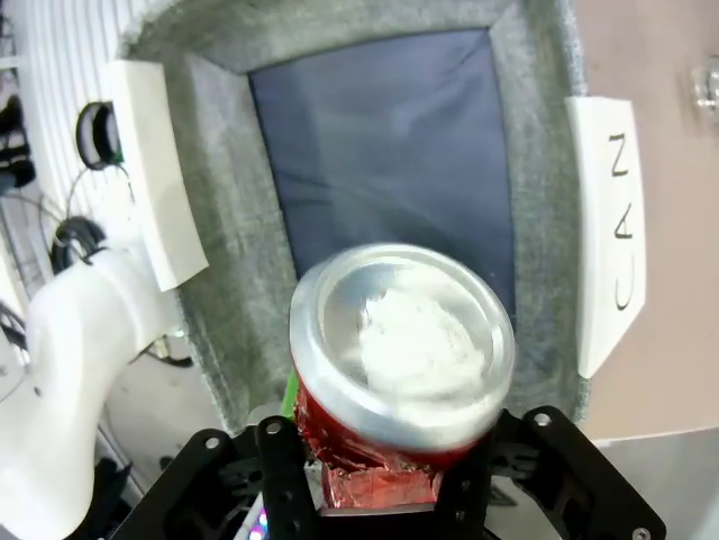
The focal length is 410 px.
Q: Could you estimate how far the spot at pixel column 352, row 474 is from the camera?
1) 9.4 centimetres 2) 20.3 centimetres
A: 1
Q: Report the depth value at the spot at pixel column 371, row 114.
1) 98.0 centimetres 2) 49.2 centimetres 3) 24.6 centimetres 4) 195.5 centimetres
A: 3
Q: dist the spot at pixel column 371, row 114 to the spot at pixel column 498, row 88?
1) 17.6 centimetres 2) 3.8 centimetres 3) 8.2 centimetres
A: 3
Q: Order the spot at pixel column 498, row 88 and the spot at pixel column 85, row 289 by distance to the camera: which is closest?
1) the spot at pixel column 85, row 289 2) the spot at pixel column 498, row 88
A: 2
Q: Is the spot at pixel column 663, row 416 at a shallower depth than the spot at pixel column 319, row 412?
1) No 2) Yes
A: 1
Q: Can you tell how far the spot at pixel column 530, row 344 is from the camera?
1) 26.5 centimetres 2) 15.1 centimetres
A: 1
